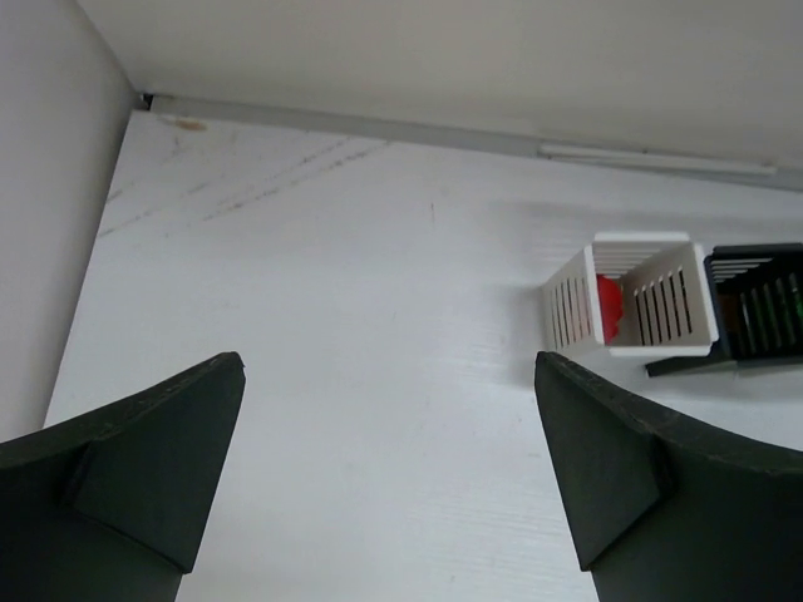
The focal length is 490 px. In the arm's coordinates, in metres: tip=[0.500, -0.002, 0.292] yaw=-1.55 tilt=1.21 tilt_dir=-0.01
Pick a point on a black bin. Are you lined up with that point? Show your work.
Black bin: pixel (757, 279)
Where the gripper would land if it went straight down: (379, 429)
Gap right in the picture ≈ 0.298 m
Gap up in the picture ≈ 0.108 m
Picture right, in the arm's axes = (cos(yaw), sin(yaw)) = (cos(-1.55), sin(-1.55)) = (0.021, -1.000)
Picture up, in the arm's axes = (-sin(yaw), cos(yaw)) = (1.000, 0.021)
Move = gap right * picture right + gap up * picture up = 0.298 * (0.021, -1.000) + 0.108 * (1.000, 0.021) = (0.114, -0.296) m
Goal = tip + move = (0.500, -0.002) + (0.114, -0.296) = (0.614, -0.298) m
Distance to move = sqrt(0.114^2 + (-0.296)^2) = 0.317 m
Lined up (within 0.02 m)? 0.317 >= 0.02, so no
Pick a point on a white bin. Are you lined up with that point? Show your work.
White bin: pixel (656, 269)
Where the gripper would land if it went straight down: (379, 429)
Gap right in the picture ≈ 0.216 m
Gap up in the picture ≈ 0.116 m
Picture right, in the arm's axes = (cos(yaw), sin(yaw)) = (cos(-1.55), sin(-1.55)) = (0.021, -1.000)
Picture up, in the arm's axes = (-sin(yaw), cos(yaw)) = (1.000, 0.021)
Move = gap right * picture right + gap up * picture up = 0.216 * (0.021, -1.000) + 0.116 * (1.000, 0.021) = (0.121, -0.214) m
Goal = tip + move = (0.500, -0.002) + (0.121, -0.214) = (0.621, -0.216) m
Distance to move = sqrt(0.121^2 + (-0.214)^2) = 0.246 m
Lined up (within 0.02 m)? 0.246 >= 0.02, so no
